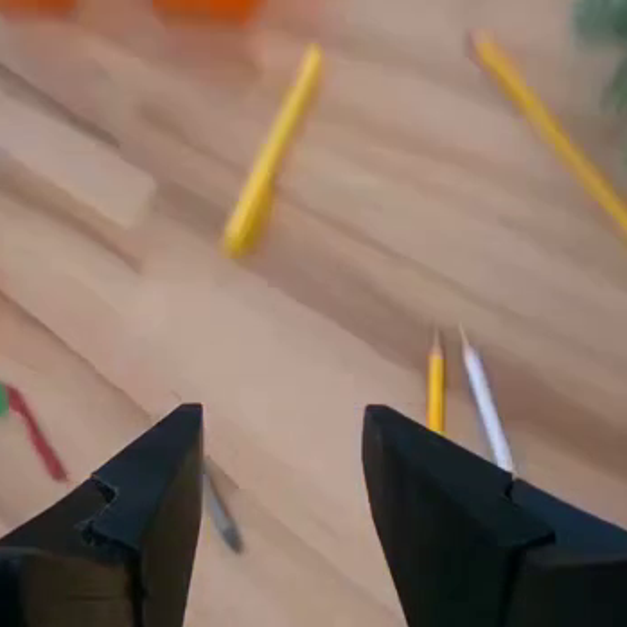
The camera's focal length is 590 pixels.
Direction in the image for moving the white pencil located at <480, 388> to the yellow pencil located at <248, 214>? Select up or down.
(A) up
(B) down
(A)

Would shifting the white pencil located at <480, 388> to the right be the way to align it with the stationary gripper?
(A) No
(B) Yes
(A)

I need the white pencil located at <480, 388> at the yellow pencil located at <248, 214>. Do I move it left or right in the picture?
(A) left
(B) right
(A)

